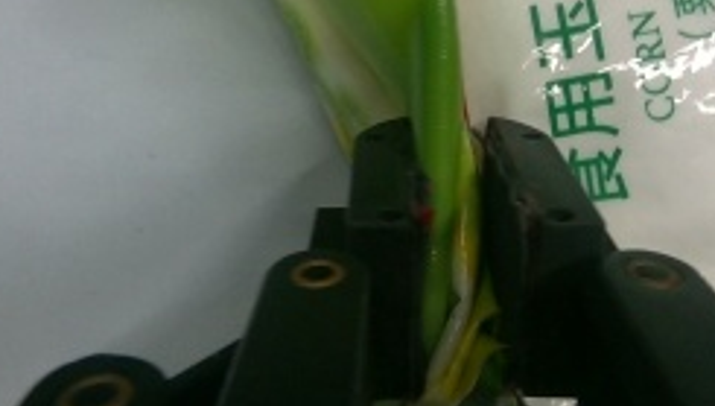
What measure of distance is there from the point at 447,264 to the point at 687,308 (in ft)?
0.108

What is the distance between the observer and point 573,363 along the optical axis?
0.078 m

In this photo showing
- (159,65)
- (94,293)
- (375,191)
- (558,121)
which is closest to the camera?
(375,191)

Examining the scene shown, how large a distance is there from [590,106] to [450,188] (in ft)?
0.143

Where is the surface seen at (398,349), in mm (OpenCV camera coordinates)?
(5, 18, 80)

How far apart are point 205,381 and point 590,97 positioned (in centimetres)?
8.6

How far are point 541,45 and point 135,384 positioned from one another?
0.298ft

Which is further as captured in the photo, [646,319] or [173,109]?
[173,109]

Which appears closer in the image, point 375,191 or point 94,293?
point 375,191

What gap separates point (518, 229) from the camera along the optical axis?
78mm

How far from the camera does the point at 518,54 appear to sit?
0.116 metres

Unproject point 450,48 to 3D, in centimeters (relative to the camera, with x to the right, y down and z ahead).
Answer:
(1.4, -2.3, 9.2)

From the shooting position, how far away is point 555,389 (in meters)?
0.081

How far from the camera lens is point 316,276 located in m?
0.075

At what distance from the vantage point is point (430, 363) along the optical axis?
8.9 centimetres

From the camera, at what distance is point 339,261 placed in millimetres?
75

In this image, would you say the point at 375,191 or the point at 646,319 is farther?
the point at 375,191

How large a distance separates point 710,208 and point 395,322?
0.239 feet

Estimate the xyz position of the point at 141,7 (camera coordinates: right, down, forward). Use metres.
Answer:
(-0.060, -0.054, 0.174)

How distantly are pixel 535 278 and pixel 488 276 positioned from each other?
16mm

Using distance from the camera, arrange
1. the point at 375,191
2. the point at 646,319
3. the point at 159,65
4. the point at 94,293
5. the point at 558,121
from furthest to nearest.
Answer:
1. the point at 159,65
2. the point at 94,293
3. the point at 558,121
4. the point at 375,191
5. the point at 646,319

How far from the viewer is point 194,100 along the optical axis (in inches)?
6.48

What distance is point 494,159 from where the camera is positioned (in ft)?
0.304
